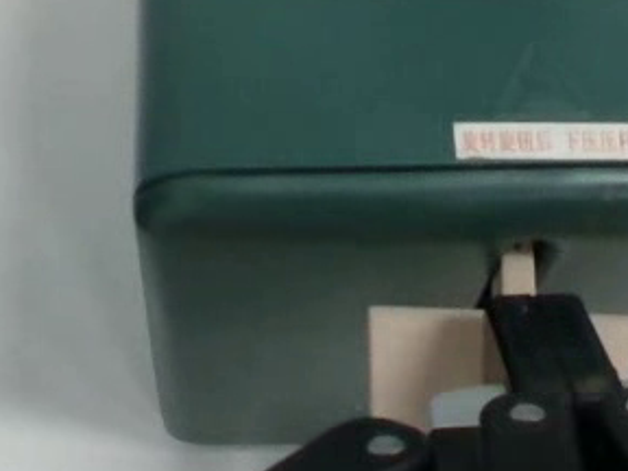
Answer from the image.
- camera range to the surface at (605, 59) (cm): 21
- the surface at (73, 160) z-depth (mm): 369
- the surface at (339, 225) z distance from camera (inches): 8
